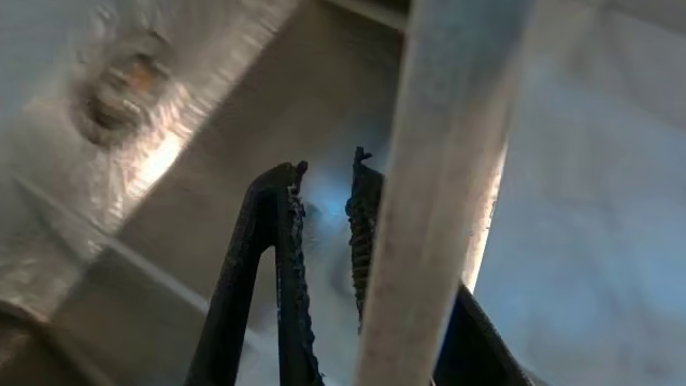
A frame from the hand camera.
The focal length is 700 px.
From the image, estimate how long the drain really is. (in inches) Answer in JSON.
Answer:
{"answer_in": 4.7}
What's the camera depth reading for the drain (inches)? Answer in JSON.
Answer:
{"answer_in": 25.9}
